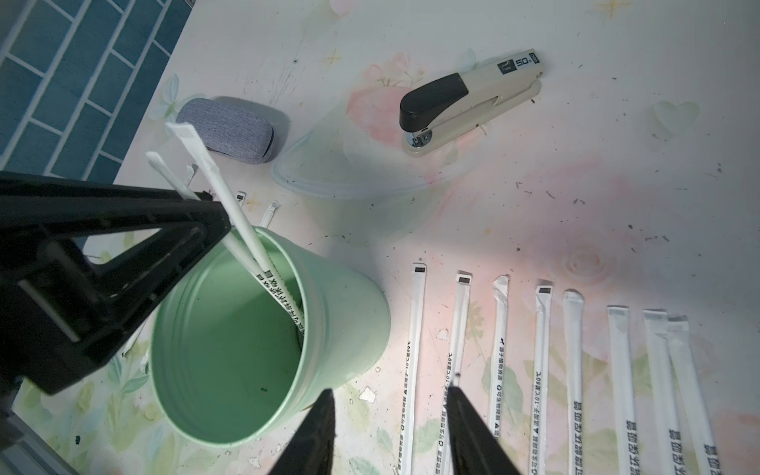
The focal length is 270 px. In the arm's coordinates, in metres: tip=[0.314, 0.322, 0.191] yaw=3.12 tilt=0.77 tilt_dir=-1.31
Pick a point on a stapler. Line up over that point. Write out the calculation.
Stapler: pixel (460, 101)
Where the gripper would land: (433, 352)
Offset right in the image ~ 0.040 m
Offset up in the image ~ 0.222 m
Image right, in the arm's axes = (cos(yaw), sin(yaw)) = (cos(3.12), sin(3.12)) = (-1.000, 0.022)
Image up, in the arm's axes = (-sin(yaw), cos(yaw)) = (-0.022, -1.000)
Move = offset right * image right + offset up * image up = 0.040 * (-1.000, 0.022) + 0.222 * (-0.022, -1.000) = (-0.045, -0.221) m
Goal = tip + move = (0.314, 0.322) + (-0.045, -0.221) = (0.269, 0.101) m
Length of the move = sqrt((-0.045)**2 + (-0.221)**2) = 0.226 m
Lined up to begin with (within 0.02 m)? 0.226 >= 0.02, so no
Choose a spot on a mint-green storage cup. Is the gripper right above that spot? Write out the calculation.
Mint-green storage cup: pixel (236, 377)
Where the gripper would land: (433, 352)
Offset right in the image ~ -0.131 m
Offset up in the image ~ -0.010 m
Image right, in the arm's axes = (cos(yaw), sin(yaw)) = (cos(3.12), sin(3.12)) = (-1.000, 0.022)
Image up, in the arm's axes = (-sin(yaw), cos(yaw)) = (-0.022, -1.000)
Move = offset right * image right + offset up * image up = -0.131 * (-1.000, 0.022) + (-0.010) * (-0.022, -1.000) = (0.131, 0.007) m
Goal = tip + move = (0.314, 0.322) + (0.131, 0.007) = (0.445, 0.329) m
Length of the move = sqrt(0.131**2 + 0.007**2) = 0.131 m
Lined up (within 0.02 m)? 0.131 >= 0.02, so no
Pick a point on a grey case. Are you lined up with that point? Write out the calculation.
Grey case: pixel (236, 132)
Where the gripper would land: (433, 352)
Offset right in the image ~ -0.239 m
Offset up in the image ~ 0.249 m
Image right, in the arm's axes = (cos(yaw), sin(yaw)) = (cos(3.12), sin(3.12)) = (-1.000, 0.022)
Image up, in the arm's axes = (-sin(yaw), cos(yaw)) = (-0.022, -1.000)
Move = offset right * image right + offset up * image up = -0.239 * (-1.000, 0.022) + 0.249 * (-0.022, -1.000) = (0.234, -0.254) m
Goal = tip + move = (0.314, 0.322) + (0.234, -0.254) = (0.548, 0.068) m
Length of the move = sqrt(0.234**2 + (-0.254)**2) = 0.345 m
Lined up (within 0.02 m)? 0.345 >= 0.02, so no
